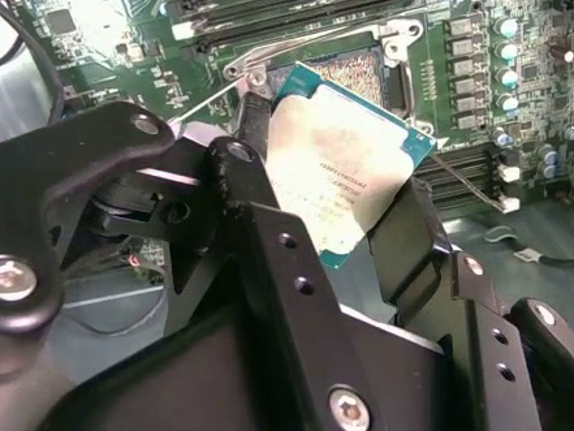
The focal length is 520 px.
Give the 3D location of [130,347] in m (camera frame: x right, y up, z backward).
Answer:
(-0.087, -0.073, -0.291)

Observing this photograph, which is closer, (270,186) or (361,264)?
(270,186)

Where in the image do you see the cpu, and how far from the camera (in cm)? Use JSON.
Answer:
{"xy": [339, 173], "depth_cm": 14.3}

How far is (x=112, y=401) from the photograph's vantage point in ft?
0.193

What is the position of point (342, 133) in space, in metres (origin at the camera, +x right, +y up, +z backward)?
(0.015, 0.022, -0.137)

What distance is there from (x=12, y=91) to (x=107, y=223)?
230 millimetres

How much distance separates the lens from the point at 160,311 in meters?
0.313

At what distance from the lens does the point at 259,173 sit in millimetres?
108

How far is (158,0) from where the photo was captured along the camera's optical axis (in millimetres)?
245

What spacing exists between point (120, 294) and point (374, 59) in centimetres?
21.4

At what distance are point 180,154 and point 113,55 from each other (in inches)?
6.90

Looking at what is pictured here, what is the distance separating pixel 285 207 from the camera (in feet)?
0.487

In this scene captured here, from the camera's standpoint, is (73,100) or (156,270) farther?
(156,270)

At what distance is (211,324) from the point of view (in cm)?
7.5

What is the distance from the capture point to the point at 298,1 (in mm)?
244

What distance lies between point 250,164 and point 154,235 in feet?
0.080

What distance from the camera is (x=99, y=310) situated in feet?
1.067

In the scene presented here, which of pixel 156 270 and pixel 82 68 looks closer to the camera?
pixel 82 68
